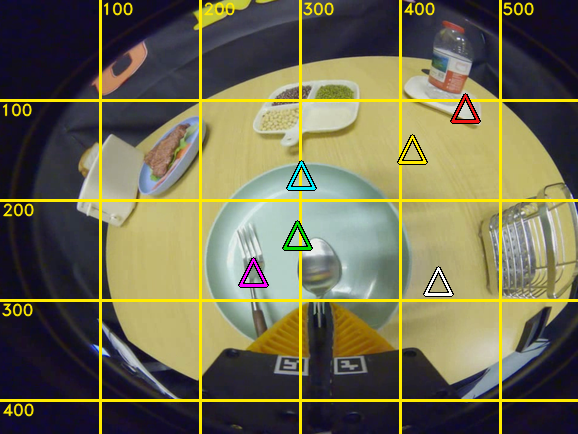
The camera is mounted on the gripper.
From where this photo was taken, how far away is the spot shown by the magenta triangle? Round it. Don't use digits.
eight inches

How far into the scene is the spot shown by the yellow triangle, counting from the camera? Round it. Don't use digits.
eight inches

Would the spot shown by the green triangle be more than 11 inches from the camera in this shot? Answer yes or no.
no

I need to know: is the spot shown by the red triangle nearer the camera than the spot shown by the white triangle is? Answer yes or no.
no

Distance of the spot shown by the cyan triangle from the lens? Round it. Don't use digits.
eight inches

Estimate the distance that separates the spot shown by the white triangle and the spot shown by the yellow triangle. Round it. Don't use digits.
seven inches

